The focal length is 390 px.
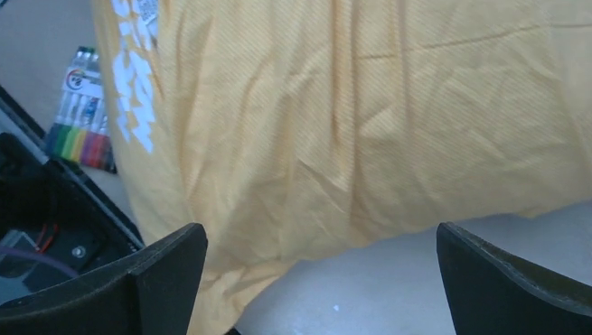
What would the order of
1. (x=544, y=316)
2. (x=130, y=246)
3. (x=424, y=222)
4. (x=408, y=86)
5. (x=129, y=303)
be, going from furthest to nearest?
(x=130, y=246) > (x=424, y=222) > (x=408, y=86) > (x=129, y=303) > (x=544, y=316)

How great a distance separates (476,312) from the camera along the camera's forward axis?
0.347ft

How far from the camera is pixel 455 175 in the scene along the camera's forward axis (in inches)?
9.22

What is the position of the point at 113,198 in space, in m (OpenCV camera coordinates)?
(-0.219, 0.038, 0.486)

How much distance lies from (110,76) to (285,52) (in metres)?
0.15

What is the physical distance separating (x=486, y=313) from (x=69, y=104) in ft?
1.74

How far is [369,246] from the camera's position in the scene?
0.42 meters

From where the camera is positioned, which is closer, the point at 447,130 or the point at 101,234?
the point at 447,130

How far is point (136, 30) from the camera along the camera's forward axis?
0.27 m

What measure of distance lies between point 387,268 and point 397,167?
213mm

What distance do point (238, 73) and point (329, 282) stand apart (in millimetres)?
268

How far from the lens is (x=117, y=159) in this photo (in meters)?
0.32

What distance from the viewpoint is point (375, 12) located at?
0.692 feet

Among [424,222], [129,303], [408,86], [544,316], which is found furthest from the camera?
[424,222]

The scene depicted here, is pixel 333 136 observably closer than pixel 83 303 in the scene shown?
No

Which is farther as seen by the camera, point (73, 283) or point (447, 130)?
point (447, 130)

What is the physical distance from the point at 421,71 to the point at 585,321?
6.73 inches

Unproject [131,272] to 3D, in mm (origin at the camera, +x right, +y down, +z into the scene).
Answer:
(-40, 25, 97)

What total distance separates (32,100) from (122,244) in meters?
0.23

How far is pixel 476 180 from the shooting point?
0.772ft

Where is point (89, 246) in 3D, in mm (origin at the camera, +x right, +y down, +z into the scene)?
(-241, 94, 471)

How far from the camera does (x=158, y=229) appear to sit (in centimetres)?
31.9

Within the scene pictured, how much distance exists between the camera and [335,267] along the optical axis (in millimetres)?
424
